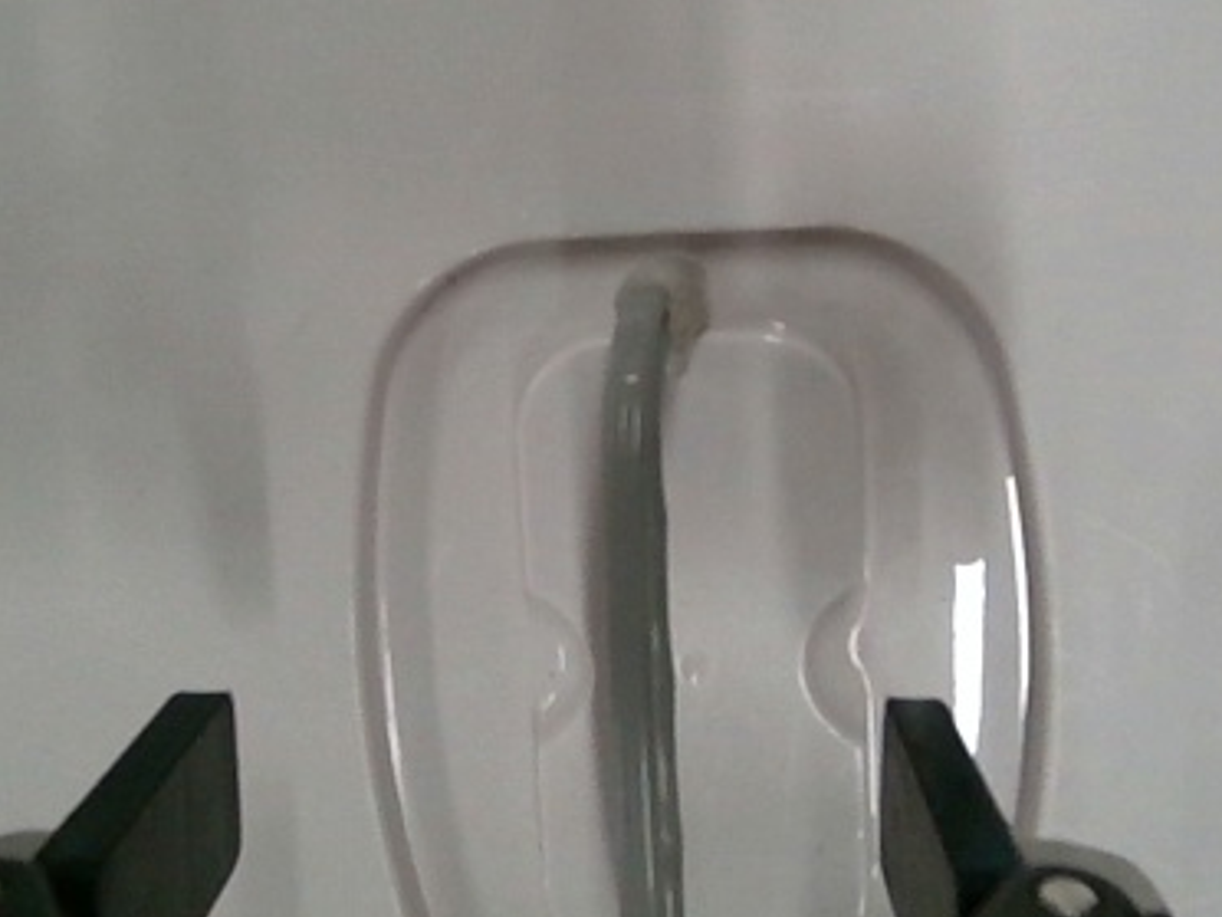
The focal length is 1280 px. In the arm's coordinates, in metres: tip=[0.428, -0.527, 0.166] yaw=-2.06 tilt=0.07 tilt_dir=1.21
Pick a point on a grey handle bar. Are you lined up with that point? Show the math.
Grey handle bar: pixel (645, 553)
Going straight down, the gripper lands at: (577, 714)
Offset right in the image ≈ 0.011 m
Offset up in the image ≈ 0.024 m
Image right, in the arm's axes = (cos(yaw), sin(yaw)) = (cos(-2.06), sin(-2.06)) = (-0.470, -0.883)
Image up, in the arm's axes = (-sin(yaw), cos(yaw)) = (0.883, -0.470)
Move = offset right × image right + offset up × image up = 0.011 × (-0.470, -0.883) + 0.024 × (0.883, -0.470) = (0.016, -0.021) m
Target = tip + move = (0.428, -0.527) + (0.016, -0.021) = (0.444, -0.548) m
Distance to move = √(0.016² + (-0.021)²) = 0.026 m
Lined up (within 0.02 m)? 0.026 ≥ 0.02, so no
